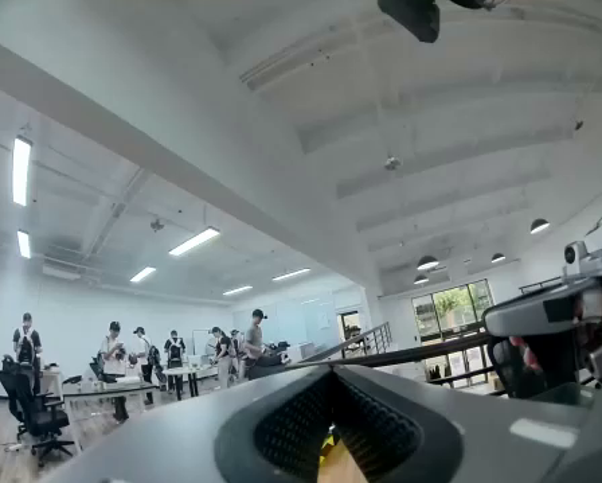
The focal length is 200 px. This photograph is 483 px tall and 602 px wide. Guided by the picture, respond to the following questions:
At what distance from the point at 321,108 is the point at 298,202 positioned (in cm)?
132.4

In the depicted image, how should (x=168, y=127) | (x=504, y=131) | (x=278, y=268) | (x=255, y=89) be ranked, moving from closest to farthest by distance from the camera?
1. (x=168, y=127)
2. (x=255, y=89)
3. (x=504, y=131)
4. (x=278, y=268)

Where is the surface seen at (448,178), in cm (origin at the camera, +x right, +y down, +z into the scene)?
(320.3, -153.3, 379.0)

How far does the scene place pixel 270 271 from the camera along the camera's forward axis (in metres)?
7.142

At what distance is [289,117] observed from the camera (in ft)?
8.422

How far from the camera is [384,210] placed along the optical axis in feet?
15.790

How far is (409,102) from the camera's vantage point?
2.363 m

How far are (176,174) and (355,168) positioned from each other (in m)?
3.156

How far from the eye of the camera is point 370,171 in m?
3.686

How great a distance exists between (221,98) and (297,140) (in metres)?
1.592

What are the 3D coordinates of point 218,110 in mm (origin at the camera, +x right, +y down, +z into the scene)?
(-635, -980, 1408)

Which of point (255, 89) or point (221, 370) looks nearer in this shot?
point (255, 89)

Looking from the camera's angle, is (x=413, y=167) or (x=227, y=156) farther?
(x=413, y=167)

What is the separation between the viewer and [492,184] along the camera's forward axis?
3.922 meters

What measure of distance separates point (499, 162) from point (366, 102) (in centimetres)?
363.8

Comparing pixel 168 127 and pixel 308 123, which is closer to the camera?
pixel 168 127

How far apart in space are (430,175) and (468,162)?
0.890m

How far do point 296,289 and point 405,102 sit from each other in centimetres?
578.9

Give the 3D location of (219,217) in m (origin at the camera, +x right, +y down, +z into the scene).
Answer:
(-1.706, -0.526, 4.260)

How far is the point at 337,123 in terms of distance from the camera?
2.693 meters

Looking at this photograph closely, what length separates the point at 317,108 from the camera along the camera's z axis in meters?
2.466

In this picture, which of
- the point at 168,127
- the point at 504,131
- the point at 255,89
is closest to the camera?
the point at 168,127

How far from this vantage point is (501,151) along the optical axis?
9.648 ft
